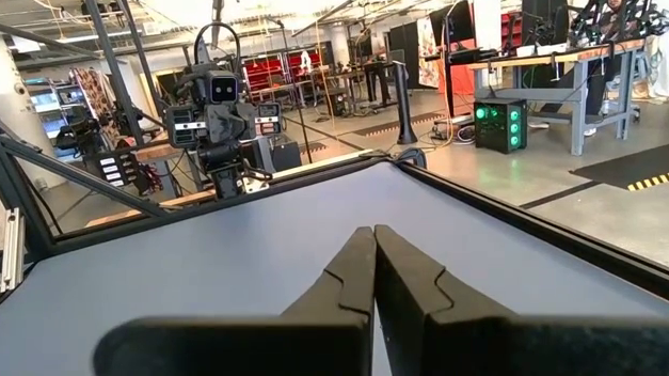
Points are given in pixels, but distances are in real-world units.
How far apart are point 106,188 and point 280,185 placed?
1.096ft

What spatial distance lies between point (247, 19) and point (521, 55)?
3.509m

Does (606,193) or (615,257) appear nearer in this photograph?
(615,257)

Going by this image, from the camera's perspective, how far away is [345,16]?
5.108m

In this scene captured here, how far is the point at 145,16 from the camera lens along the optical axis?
4.415 meters

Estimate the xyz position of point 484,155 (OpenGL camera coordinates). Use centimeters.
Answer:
(150.5, 32.7, -345.8)

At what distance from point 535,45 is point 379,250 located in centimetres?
414.5

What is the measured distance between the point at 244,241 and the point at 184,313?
0.167m

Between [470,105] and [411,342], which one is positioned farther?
[470,105]

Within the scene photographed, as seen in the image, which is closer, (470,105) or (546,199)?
(546,199)

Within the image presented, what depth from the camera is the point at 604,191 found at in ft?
7.707

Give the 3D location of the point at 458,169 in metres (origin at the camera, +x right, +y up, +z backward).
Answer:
(1.158, 0.176, -3.241)

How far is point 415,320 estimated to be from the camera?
62 millimetres

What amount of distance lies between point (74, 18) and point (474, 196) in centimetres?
558.0

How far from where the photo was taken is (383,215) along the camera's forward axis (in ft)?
1.855

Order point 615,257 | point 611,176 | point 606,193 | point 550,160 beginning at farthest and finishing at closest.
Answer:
point 550,160 → point 611,176 → point 606,193 → point 615,257

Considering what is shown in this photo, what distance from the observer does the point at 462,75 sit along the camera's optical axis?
4355 millimetres

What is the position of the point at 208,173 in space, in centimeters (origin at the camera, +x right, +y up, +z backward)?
(-26.0, 3.0, -71.2)

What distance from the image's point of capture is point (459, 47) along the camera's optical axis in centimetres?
414.9

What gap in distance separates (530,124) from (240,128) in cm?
415.1

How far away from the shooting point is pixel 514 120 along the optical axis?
3.304 meters

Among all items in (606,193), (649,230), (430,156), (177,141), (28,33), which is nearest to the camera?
(177,141)

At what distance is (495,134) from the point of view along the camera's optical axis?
3.469m
